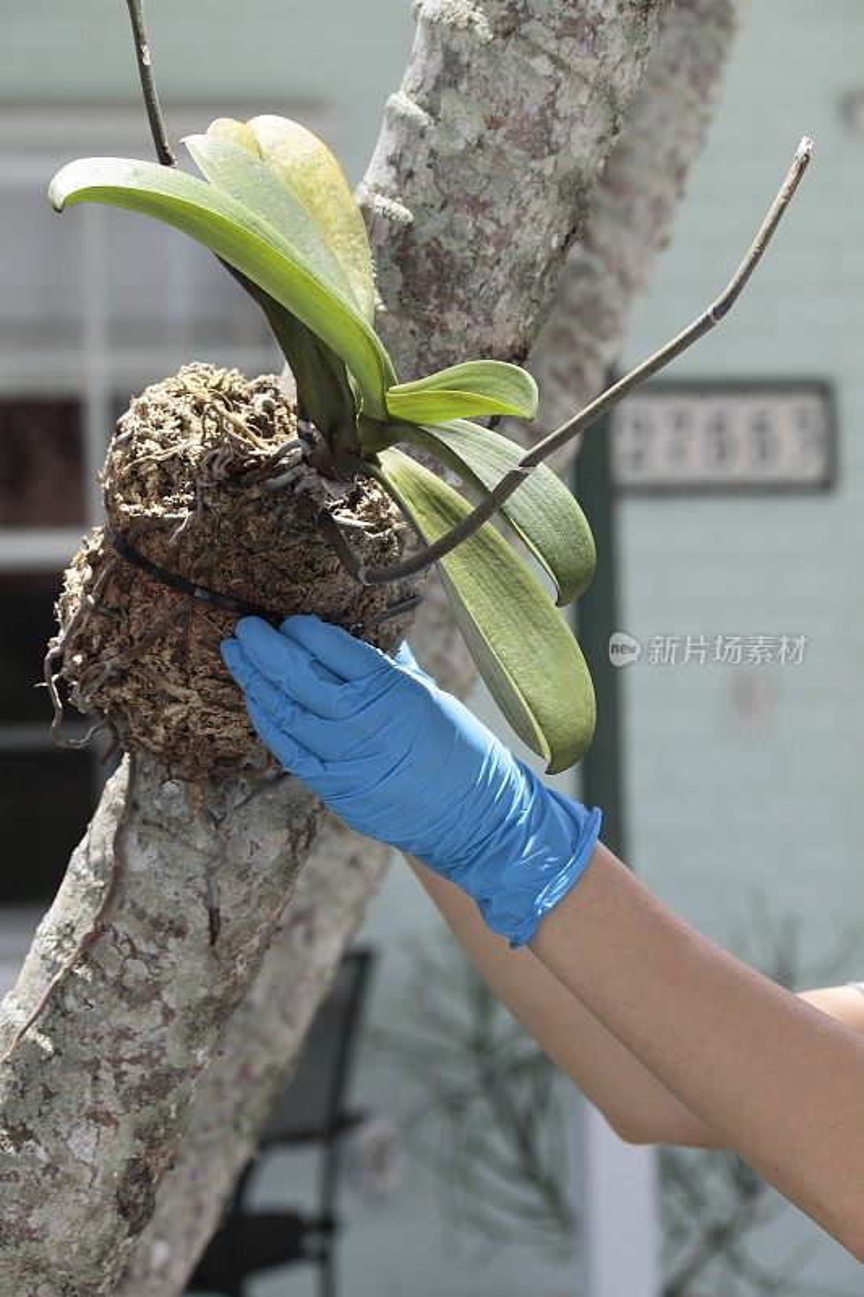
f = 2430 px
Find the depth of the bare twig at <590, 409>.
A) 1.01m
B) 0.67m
A
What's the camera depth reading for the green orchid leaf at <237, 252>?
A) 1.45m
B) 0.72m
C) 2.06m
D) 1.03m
D
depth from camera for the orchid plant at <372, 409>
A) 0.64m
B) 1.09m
B
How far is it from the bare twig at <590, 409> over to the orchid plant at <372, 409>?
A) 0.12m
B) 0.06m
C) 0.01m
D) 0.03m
A
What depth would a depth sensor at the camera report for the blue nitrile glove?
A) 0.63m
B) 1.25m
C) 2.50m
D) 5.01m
B
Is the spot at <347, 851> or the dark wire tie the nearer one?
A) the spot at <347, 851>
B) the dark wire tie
B
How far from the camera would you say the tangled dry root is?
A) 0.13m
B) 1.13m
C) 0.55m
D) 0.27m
B
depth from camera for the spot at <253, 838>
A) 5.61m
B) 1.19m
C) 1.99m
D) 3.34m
B
